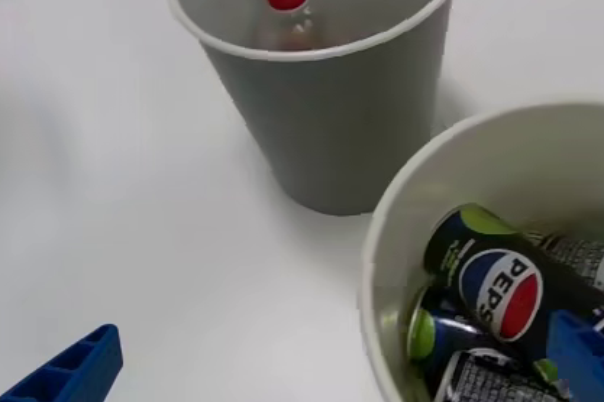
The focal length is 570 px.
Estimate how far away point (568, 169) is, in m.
0.333
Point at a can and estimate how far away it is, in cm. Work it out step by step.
Pixel: (493, 272)
Edge pixels: (493, 333), (553, 261)
Size in pixels = sqrt((553 - 493)^2 + (333 - 261)^2) = 94 px
Actual size: about 5.1 cm
Distance from the camera = focal length * actual size / size in pixels = 570 * 5.1 / 94 = 30.9 cm
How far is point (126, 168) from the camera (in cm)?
59.6
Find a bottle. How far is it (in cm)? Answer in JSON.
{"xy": [287, 18], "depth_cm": 43.4}
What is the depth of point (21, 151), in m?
0.625
